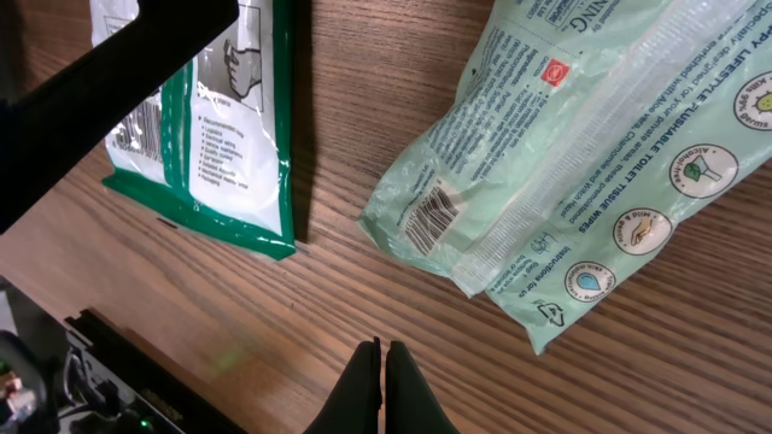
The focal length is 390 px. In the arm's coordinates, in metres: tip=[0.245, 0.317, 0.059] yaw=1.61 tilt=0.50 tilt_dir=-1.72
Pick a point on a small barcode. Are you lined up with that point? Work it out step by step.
Small barcode: pixel (432, 216)
Where the gripper would land: (446, 279)
Offset right in the image ≈ -0.006 m
Offset up in the image ≈ 0.022 m
Image right, in the arm's axes = (cos(yaw), sin(yaw)) = (cos(1.61), sin(1.61)) = (-0.039, 0.999)
Image up, in the arm's axes = (-sin(yaw), cos(yaw)) = (-0.999, -0.039)
Move = offset right × image right + offset up × image up = -0.006 × (-0.039, 0.999) + 0.022 × (-0.999, -0.039) = (-0.022, -0.007) m
New position = tip + move = (0.245, 0.317) + (-0.022, -0.007) = (0.223, 0.310) m
Distance to move = √((-0.022)² + (-0.007)²) = 0.023 m
Lined up (within 0.02 m)? 0.023 ≥ 0.02, so no
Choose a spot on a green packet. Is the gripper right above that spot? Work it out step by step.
Green packet: pixel (604, 128)
Where the gripper would land: (446, 279)
Offset right in the image ≈ 0.039 m
Offset up in the image ≈ 0.054 m
Image right, in the arm's axes = (cos(yaw), sin(yaw)) = (cos(1.61), sin(1.61)) = (-0.039, 0.999)
Image up, in the arm's axes = (-sin(yaw), cos(yaw)) = (-0.999, -0.039)
Move = offset right × image right + offset up × image up = 0.039 × (-0.039, 0.999) + 0.054 × (-0.999, -0.039) = (-0.055, 0.037) m
New position = tip + move = (0.245, 0.317) + (-0.055, 0.037) = (0.190, 0.354) m
Distance to move = √((-0.055)² + 0.037²) = 0.066 m
Lined up (within 0.02 m)? 0.066 ≥ 0.02, so no
